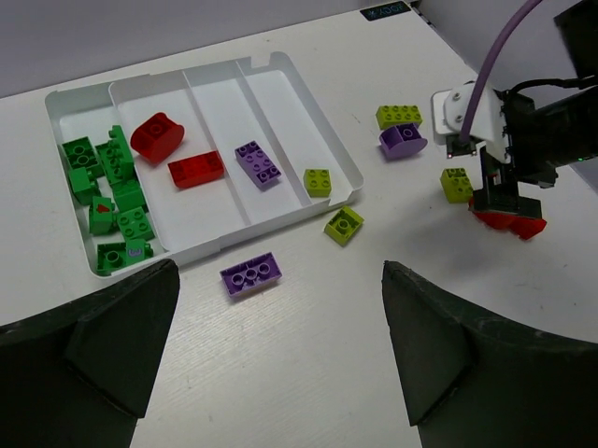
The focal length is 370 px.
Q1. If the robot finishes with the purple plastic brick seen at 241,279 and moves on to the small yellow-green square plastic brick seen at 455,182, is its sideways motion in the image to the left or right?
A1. Right.

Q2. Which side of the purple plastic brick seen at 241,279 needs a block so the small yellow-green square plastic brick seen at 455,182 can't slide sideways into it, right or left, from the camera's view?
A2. Right.

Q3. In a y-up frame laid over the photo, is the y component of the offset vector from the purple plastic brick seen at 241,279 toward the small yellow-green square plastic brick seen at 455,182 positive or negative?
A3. Positive.

